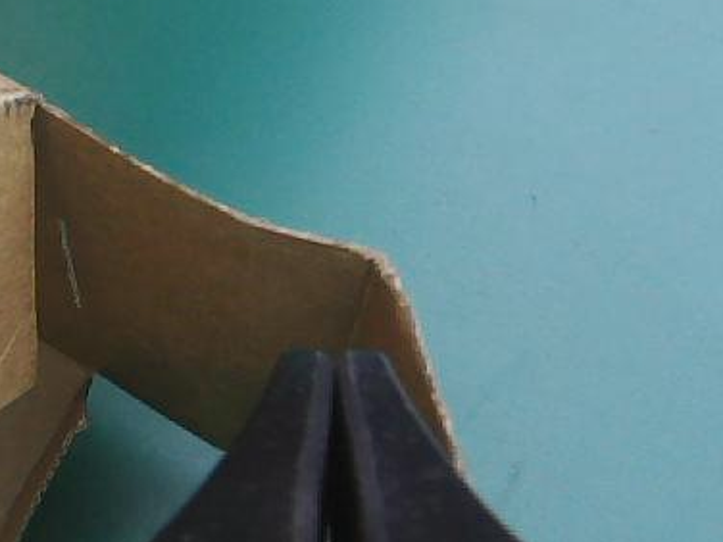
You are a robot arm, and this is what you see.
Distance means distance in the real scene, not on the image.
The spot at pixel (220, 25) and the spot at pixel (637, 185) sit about 255 mm from each other.
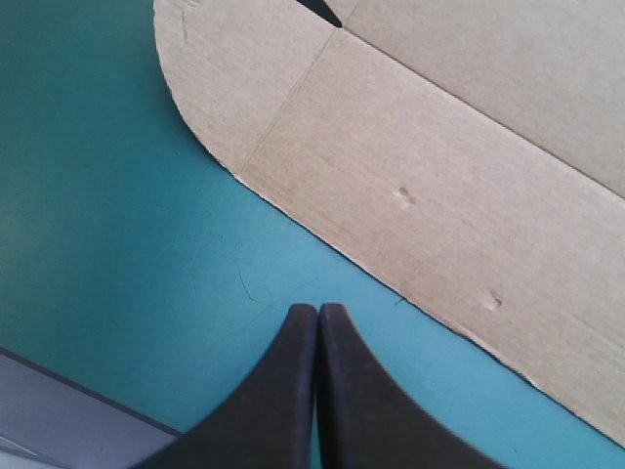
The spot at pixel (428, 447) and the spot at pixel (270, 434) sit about 21 mm from each other.
